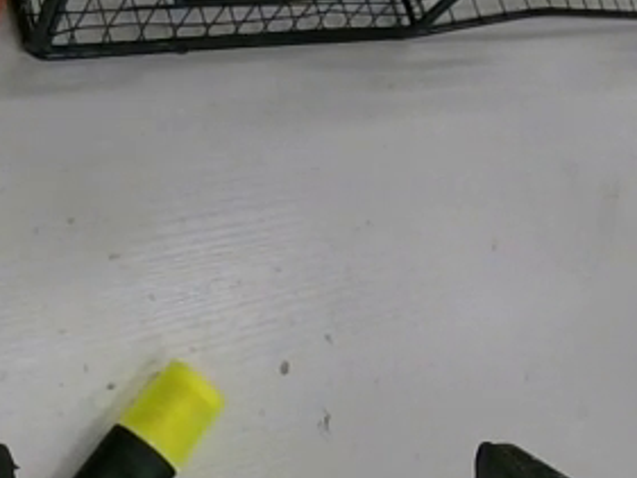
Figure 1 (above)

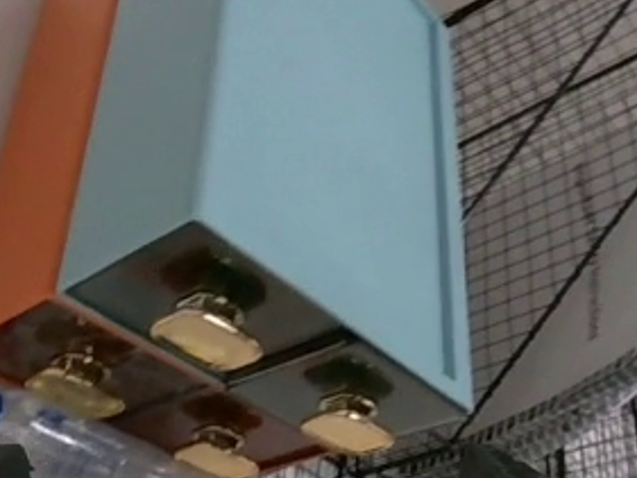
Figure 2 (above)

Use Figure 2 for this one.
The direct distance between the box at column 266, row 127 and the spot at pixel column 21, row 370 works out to 14.0 cm.
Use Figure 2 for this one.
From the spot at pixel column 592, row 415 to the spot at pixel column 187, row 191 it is 29.5 cm.
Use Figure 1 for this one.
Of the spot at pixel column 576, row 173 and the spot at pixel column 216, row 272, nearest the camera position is the spot at pixel column 216, row 272.
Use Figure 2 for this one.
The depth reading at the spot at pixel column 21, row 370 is 35.0 cm.
